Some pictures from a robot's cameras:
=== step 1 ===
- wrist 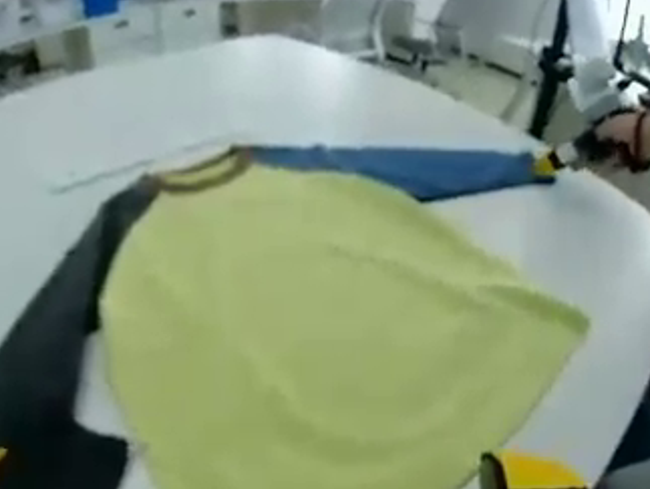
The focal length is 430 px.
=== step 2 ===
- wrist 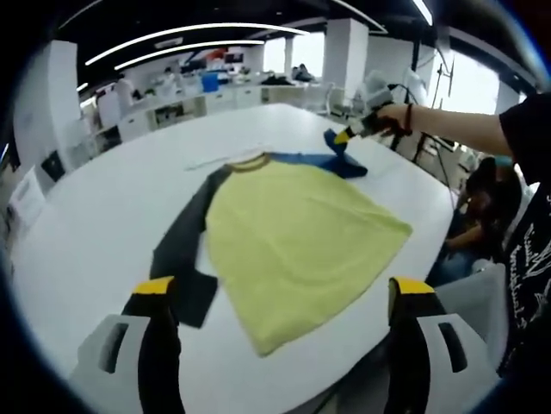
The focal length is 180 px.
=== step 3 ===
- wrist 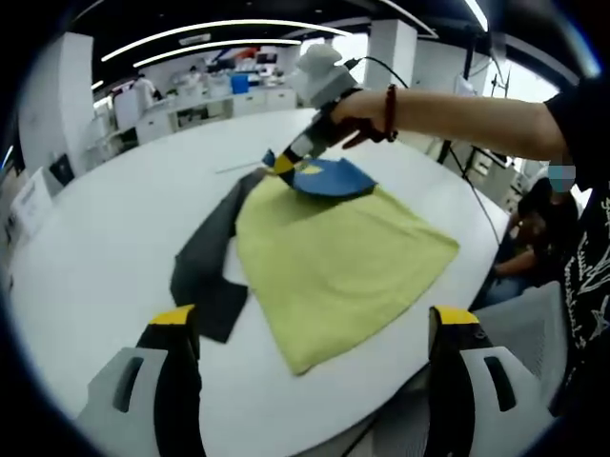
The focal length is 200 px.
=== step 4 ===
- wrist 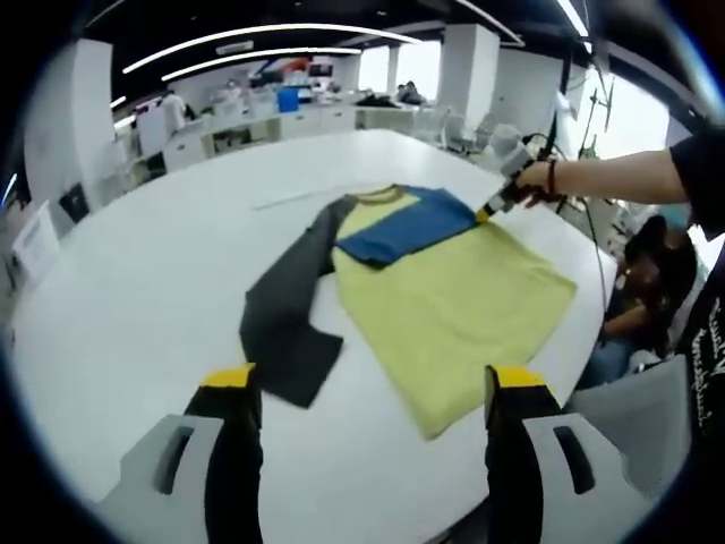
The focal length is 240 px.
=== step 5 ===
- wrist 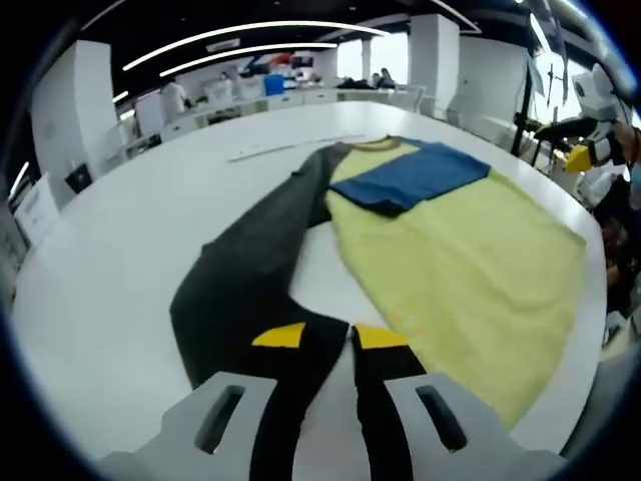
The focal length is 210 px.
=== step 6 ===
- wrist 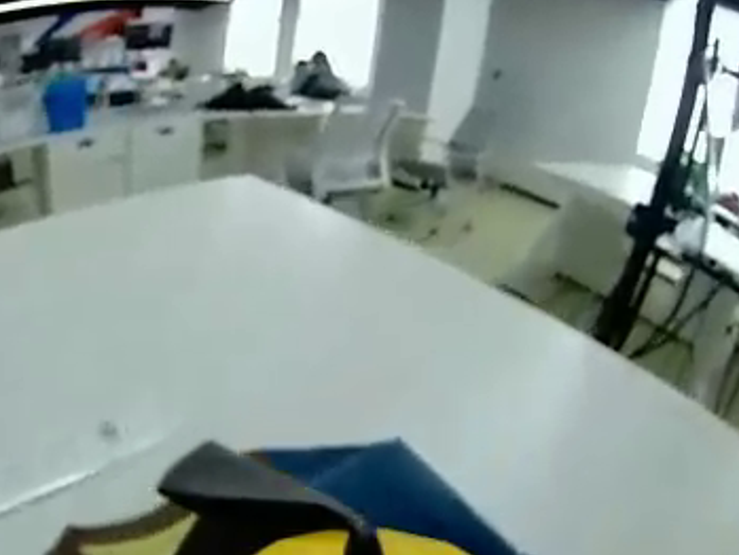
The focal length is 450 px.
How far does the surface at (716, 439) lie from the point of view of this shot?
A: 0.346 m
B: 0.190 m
A
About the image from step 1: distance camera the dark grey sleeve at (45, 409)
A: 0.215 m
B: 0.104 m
A
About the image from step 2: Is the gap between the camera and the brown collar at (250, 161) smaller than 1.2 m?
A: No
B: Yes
B
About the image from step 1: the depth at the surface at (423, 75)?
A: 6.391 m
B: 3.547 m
B
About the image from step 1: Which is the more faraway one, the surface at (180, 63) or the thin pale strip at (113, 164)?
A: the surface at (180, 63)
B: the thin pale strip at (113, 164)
A
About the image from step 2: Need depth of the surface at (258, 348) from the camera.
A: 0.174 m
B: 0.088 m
A
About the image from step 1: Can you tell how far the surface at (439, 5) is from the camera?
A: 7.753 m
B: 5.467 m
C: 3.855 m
C
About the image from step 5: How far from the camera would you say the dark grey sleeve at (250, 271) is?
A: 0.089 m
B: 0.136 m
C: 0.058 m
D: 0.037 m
B
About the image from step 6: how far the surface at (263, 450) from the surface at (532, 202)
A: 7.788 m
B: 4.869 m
B
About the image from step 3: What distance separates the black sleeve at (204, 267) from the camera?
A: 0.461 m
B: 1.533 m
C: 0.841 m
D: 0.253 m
D
